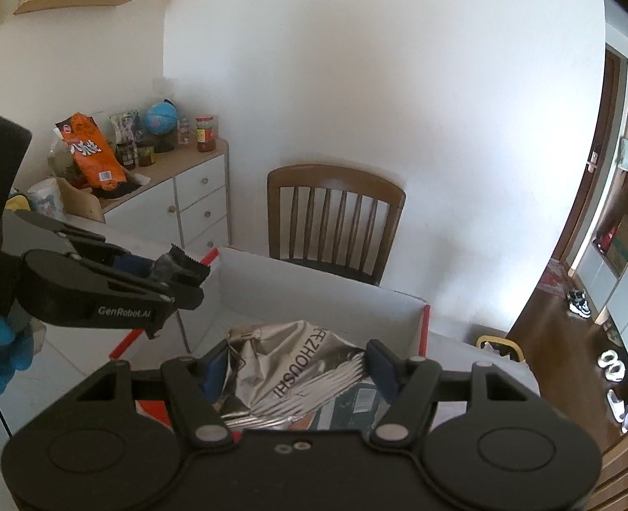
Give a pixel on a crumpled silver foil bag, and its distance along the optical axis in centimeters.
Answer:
(293,362), 11.8 centimeters

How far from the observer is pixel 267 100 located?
967mm

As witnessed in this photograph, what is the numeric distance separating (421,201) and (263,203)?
2.002 ft

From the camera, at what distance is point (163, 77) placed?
1018mm

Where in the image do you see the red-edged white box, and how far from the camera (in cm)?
(322,288), 36.8 cm

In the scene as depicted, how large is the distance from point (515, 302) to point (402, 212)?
0.581 m

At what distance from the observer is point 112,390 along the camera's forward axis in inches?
2.64

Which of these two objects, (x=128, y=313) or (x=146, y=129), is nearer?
(x=128, y=313)

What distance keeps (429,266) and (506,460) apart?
1091mm

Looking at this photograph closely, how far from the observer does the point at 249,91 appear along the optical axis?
3.172 ft

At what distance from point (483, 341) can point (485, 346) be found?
0.090ft

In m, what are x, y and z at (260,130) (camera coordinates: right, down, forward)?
(-0.194, -0.460, 1.034)

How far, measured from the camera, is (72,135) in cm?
54.1

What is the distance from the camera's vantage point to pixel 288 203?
1038 mm

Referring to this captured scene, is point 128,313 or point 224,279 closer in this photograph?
point 128,313

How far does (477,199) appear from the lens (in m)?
0.877

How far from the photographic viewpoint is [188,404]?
2.42 inches

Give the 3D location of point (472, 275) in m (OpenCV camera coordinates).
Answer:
(0.586, 0.068, 1.009)
